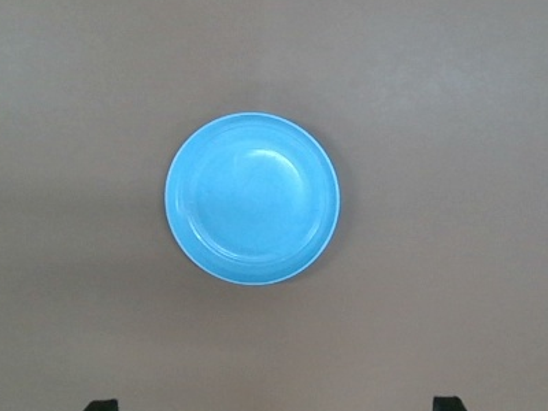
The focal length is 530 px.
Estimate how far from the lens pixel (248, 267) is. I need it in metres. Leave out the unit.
0.627
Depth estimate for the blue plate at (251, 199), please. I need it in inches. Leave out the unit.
24.6
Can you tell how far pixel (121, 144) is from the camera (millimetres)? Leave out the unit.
634
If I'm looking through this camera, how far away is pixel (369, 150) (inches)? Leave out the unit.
23.9
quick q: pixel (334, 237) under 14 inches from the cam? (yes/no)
no
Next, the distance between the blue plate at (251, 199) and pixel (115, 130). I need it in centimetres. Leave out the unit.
17.7
